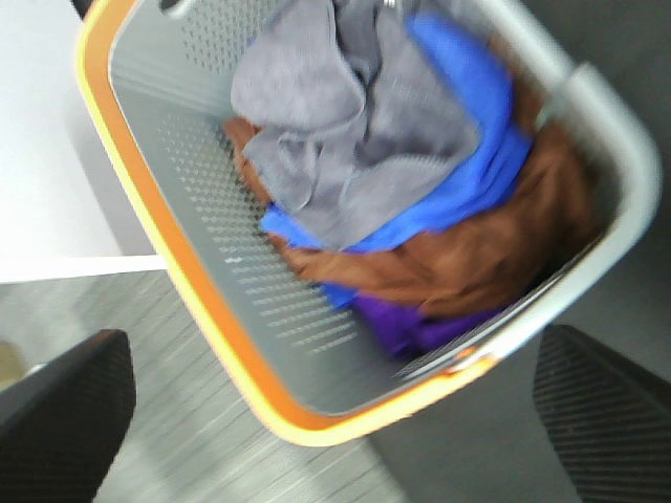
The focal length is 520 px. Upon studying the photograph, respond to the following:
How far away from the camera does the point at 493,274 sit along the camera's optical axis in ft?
1.244

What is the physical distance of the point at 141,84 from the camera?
0.431 meters

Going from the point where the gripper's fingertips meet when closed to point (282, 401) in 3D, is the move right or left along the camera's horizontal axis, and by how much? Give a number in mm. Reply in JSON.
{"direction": "left", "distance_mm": 31}

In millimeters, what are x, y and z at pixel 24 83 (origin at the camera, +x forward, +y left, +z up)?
(516, 305, 144)

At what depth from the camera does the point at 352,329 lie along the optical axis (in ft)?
1.469

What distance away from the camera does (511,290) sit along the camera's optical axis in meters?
0.387

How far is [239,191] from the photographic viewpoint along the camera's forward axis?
46.9 cm

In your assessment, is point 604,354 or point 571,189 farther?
point 571,189

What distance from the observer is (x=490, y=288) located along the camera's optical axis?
0.384 metres

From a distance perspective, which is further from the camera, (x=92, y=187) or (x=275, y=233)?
(x=92, y=187)

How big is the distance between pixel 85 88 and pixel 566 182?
13.97 inches

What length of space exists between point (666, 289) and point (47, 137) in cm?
54.4

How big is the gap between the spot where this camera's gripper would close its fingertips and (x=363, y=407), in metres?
0.198

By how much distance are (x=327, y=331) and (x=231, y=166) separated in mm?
182

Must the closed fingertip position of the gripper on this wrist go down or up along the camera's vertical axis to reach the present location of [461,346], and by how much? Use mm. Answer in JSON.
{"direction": "down", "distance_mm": 38}

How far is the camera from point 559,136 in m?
0.389

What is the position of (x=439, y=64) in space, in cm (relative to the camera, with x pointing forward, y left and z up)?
(38.7, -7.9, 12.2)

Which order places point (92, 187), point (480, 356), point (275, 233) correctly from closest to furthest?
point (480, 356) < point (275, 233) < point (92, 187)

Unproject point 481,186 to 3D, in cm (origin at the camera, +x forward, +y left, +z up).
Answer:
(36.9, -10.6, 3.0)

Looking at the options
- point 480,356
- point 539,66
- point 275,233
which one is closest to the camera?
point 480,356

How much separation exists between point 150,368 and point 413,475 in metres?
1.127

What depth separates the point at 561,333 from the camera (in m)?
0.111

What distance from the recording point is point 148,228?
1.170 feet

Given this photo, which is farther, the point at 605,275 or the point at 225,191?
the point at 225,191

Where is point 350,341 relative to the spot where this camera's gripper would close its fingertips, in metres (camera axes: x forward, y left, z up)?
(0.311, -0.014, -0.062)

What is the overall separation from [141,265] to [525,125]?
0.376 meters

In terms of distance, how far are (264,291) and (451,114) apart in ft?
0.627
